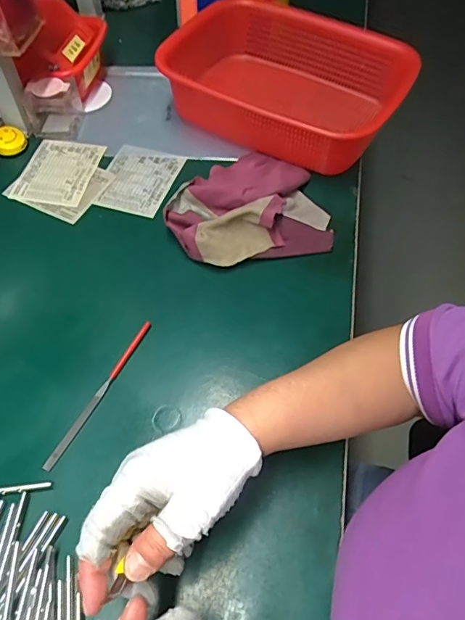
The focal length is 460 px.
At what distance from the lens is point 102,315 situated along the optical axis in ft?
1.504

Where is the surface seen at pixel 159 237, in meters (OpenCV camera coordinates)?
(-0.083, -0.082, 0.526)

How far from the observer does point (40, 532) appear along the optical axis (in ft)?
1.119

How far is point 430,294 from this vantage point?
6.514 feet

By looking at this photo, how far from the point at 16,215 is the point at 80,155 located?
0.118 meters

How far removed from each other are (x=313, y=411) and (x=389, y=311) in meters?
1.817

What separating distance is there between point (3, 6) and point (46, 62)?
132 millimetres

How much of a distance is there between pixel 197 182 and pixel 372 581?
0.421 metres

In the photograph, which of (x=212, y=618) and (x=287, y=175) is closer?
(x=212, y=618)

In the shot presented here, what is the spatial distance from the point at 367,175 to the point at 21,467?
1.438m

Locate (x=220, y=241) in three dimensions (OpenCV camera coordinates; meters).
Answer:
(-0.013, -0.071, 0.485)

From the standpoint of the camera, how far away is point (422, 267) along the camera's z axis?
1897 millimetres

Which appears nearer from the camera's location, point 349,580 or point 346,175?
point 349,580

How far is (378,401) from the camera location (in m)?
0.352

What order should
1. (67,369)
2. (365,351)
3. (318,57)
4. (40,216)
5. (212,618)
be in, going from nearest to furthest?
(212,618) → (365,351) → (67,369) → (40,216) → (318,57)

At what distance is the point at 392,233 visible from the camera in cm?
178.8

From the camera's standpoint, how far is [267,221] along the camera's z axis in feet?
1.565

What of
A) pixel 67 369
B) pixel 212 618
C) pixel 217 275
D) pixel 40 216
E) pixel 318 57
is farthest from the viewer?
pixel 318 57

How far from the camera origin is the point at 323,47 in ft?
2.107

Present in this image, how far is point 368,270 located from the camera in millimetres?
1905

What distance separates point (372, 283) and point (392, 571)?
1.773 meters

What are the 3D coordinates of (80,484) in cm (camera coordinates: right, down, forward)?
(-12.4, 14.2, 36.6)

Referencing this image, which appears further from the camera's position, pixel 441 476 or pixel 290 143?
pixel 290 143
